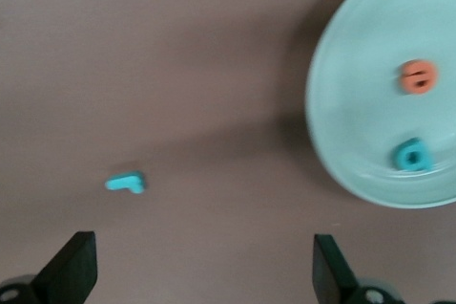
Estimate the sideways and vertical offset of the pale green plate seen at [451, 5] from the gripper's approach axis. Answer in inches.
right 6.6 and up 4.7

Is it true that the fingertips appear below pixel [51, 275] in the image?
no

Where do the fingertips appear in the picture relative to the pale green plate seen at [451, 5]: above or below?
below

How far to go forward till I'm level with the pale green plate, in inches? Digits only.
4.4

